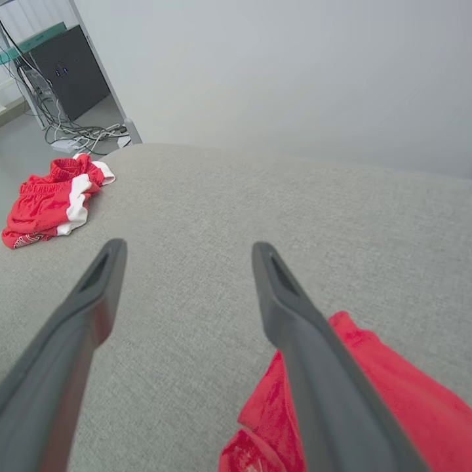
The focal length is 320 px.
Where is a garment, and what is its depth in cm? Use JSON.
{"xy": [47, 214], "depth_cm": 42.4}
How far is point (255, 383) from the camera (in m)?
0.216
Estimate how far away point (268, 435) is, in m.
0.157
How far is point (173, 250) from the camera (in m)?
0.338
